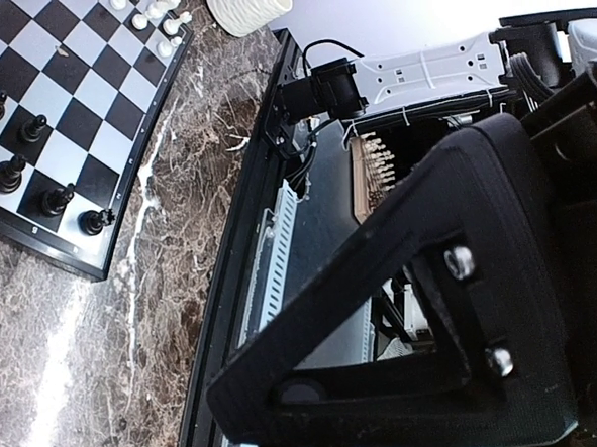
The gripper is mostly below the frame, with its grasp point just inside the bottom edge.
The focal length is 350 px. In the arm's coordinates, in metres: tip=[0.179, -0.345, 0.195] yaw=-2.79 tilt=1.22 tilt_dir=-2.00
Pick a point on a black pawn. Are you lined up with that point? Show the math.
Black pawn: pixel (7, 172)
Where the gripper would land if lowered straight down: (52, 373)
Gap right in the image ≈ -0.060 m
Gap up in the image ≈ 0.107 m
Image right, in the arm's axes = (cos(yaw), sin(yaw)) = (cos(-2.79), sin(-2.79)) = (-0.939, -0.344)
Image up, in the arm's axes = (-sin(yaw), cos(yaw)) = (0.344, -0.939)
Move = gap right × image right + gap up × image up = -0.060 × (-0.939, -0.344) + 0.107 × (0.344, -0.939) = (0.093, -0.080) m
New position = tip + move = (0.179, -0.345) + (0.093, -0.080) = (0.272, -0.425) m
Length of the move = √(0.093² + (-0.080)²) = 0.123 m
Lined up (within 0.02 m)? 0.123 ≥ 0.02, so no
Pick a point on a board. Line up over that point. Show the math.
Board: pixel (71, 61)
Where the gripper would land if lowered straight down: (52, 373)
Gap right in the image ≈ -0.046 m, after correcting for the viewing angle (in raw pixels, the point is right of the landing spot)
Gap up in the image ≈ 0.212 m
Image right, in the arm's axes = (cos(yaw), sin(yaw)) = (cos(-2.79), sin(-2.79)) = (-0.939, -0.344)
Image up, in the arm's axes = (-sin(yaw), cos(yaw)) = (0.344, -0.939)
Move = gap right × image right + gap up × image up = -0.046 × (-0.939, -0.344) + 0.212 × (0.344, -0.939) = (0.116, -0.183) m
New position = tip + move = (0.179, -0.345) + (0.116, -0.183) = (0.295, -0.528) m
Length of the move = √(0.116² + (-0.183)²) = 0.217 m
Already lined up (within 0.02 m)? 0.217 ≥ 0.02, so no
